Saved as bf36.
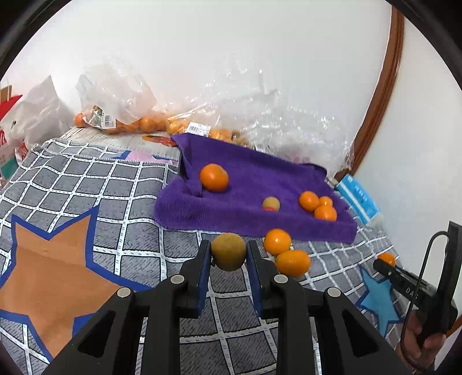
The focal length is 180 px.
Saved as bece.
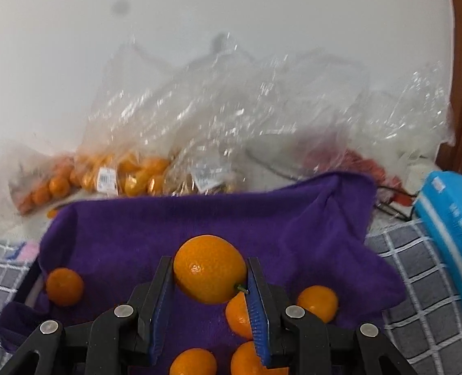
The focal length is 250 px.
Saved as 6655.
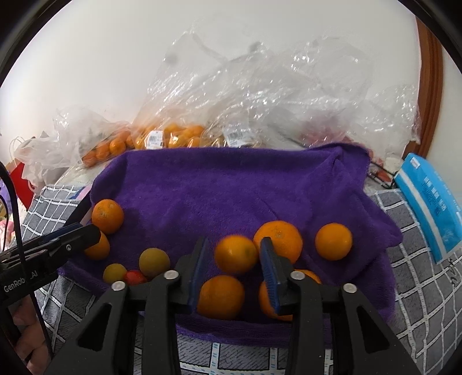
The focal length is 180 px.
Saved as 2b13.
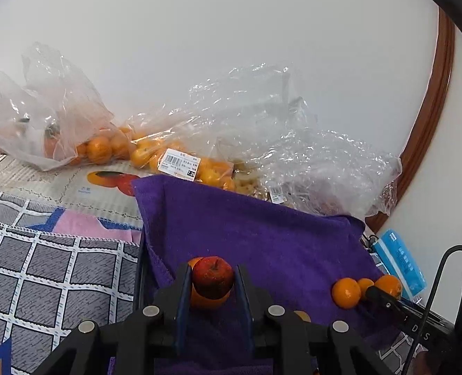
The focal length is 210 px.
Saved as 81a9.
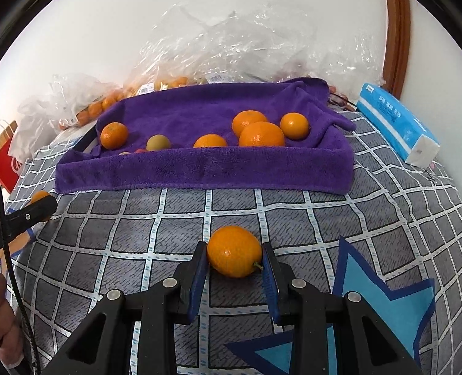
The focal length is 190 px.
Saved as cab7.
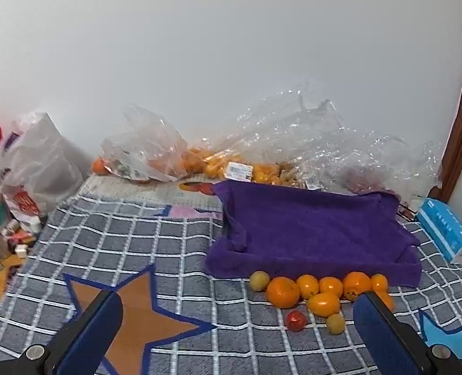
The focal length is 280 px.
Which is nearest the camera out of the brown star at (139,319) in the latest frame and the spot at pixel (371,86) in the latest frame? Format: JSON {"result": "brown star at (139,319) in the latest frame"}
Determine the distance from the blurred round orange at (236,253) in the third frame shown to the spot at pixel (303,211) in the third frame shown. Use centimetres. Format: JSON {"result_cm": 10.3}
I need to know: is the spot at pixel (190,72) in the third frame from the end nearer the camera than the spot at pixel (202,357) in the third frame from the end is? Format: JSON {"result": false}
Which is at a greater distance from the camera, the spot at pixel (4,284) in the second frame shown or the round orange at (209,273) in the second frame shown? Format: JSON {"result": "spot at pixel (4,284) in the second frame shown"}
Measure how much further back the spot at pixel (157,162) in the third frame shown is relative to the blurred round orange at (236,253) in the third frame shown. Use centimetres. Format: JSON {"result_cm": 13.3}
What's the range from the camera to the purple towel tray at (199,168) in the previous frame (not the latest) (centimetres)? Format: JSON {"result_cm": 15.4}
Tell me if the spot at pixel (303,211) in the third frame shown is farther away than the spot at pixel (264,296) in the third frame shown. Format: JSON {"result": true}
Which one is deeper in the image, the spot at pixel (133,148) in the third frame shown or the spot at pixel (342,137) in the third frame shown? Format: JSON {"result": "spot at pixel (133,148) in the third frame shown"}
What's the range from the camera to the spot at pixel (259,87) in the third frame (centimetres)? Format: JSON {"result_cm": 22.8}
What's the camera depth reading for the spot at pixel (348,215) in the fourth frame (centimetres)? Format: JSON {"result_cm": 36.2}
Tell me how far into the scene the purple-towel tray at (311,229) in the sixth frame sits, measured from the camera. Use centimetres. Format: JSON {"result_cm": 46.6}
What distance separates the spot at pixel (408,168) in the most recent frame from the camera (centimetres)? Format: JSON {"result_cm": 60.8}
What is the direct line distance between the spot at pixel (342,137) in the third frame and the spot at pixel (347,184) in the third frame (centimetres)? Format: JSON {"result_cm": 10.7}
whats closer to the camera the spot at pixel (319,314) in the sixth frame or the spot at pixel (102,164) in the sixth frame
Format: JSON {"result": "spot at pixel (319,314) in the sixth frame"}
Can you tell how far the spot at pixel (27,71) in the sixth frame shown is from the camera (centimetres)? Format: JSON {"result_cm": 52.3}
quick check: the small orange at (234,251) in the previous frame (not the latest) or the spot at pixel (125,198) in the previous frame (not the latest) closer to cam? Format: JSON {"result": "small orange at (234,251) in the previous frame (not the latest)"}
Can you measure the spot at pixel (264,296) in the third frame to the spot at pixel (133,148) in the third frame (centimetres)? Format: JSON {"result_cm": 38.9}
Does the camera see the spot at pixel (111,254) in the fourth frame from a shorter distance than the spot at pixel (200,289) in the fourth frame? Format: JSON {"result": false}
